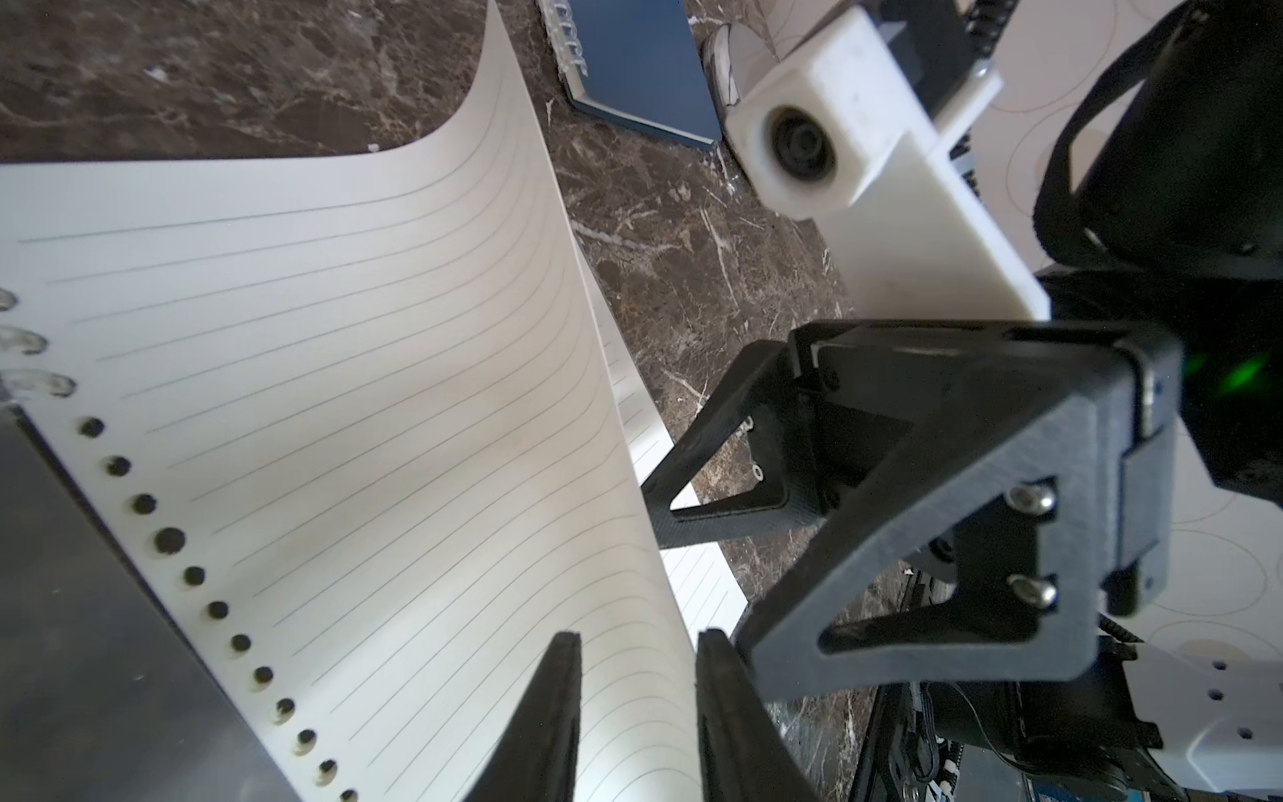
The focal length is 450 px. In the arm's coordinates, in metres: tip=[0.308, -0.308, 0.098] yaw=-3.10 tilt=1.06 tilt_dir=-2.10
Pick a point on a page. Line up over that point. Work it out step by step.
Page: at (305, 365)
Spot straight below the gripper: (463, 626)
Gap right in the image ≈ -0.060 m
Gap up in the image ≈ 0.071 m
Image right, in the arm's axes = (cos(yaw), sin(yaw)) = (cos(-3.10), sin(-3.10)) = (-0.999, -0.042)
Image up, in the arm's axes = (-sin(yaw), cos(yaw)) = (0.042, -0.999)
Move = gap right · image right + gap up · image up = -0.060 · (-0.999, -0.042) + 0.071 · (0.042, -0.999) = (0.063, -0.068) m
New position = tip + move = (0.308, -0.308) + (0.063, -0.068) = (0.371, -0.376) m
Distance to move = √(0.063² + (-0.068)²) = 0.093 m
Lined up before the move (within 0.02 m)? 0.093 ≥ 0.02, so no
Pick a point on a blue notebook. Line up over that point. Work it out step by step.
Blue notebook: at (630, 68)
Spot straight below the gripper: (463, 626)
Gap right in the image ≈ 0.058 m
Gap up in the image ≈ 0.291 m
Image right, in the arm's axes = (cos(yaw), sin(yaw)) = (cos(-3.10), sin(-3.10)) = (-0.999, -0.042)
Image up, in the arm's axes = (-sin(yaw), cos(yaw)) = (0.042, -0.999)
Move = gap right · image right + gap up · image up = 0.058 · (-0.999, -0.042) + 0.291 · (0.042, -0.999) = (-0.046, -0.293) m
New position = tip + move = (0.308, -0.308) + (-0.046, -0.293) = (0.262, -0.601) m
Distance to move = √((-0.046)² + (-0.293)²) = 0.297 m
Lined up before the move (within 0.02 m)? 0.297 ≥ 0.02, so no
